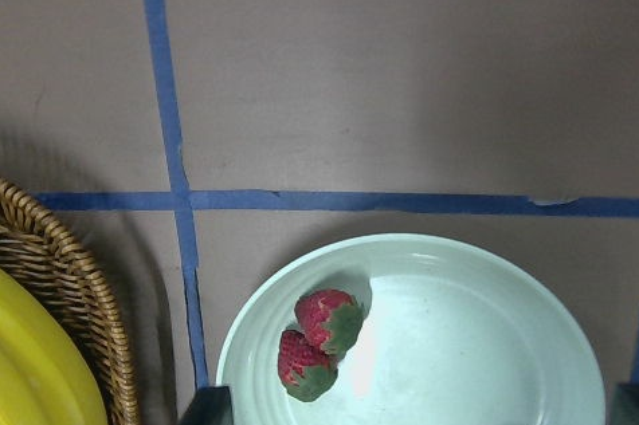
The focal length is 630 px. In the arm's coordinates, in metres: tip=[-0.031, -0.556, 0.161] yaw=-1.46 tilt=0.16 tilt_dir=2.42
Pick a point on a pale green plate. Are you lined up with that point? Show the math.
Pale green plate: at (469, 365)
Where the gripper would land: (441, 243)
Offset right in the picture ≈ 0.014 m
Offset up in the picture ≈ -0.073 m
Picture right, in the arm's axes = (cos(yaw), sin(yaw)) = (cos(-1.46), sin(-1.46)) = (0.111, -0.994)
Picture up, in the arm's axes = (-sin(yaw), cos(yaw)) = (0.994, 0.111)
Move = offset right * picture right + offset up * picture up = 0.014 * (0.111, -0.994) + (-0.073) * (0.994, 0.111) = (-0.071, -0.022) m
Target = tip + move = (-0.031, -0.556) + (-0.071, -0.022) = (-0.102, -0.578) m
Distance to move = sqrt((-0.071)^2 + (-0.022)^2) = 0.074 m
Lined up (within 0.02 m)? 0.074 >= 0.02, so no
